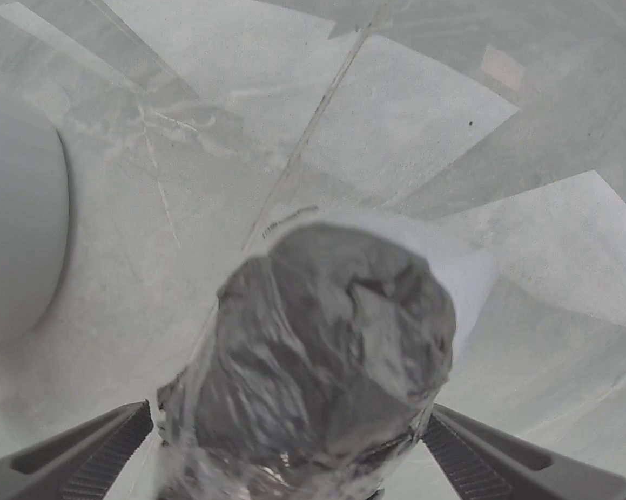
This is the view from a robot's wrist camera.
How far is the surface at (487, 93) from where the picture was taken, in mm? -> 129 mm
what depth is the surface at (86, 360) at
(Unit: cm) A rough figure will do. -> 15 cm
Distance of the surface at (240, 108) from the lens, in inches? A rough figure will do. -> 6 in
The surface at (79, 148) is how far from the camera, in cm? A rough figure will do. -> 15 cm
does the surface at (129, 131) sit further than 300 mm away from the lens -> nope
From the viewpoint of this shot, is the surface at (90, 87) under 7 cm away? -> nope
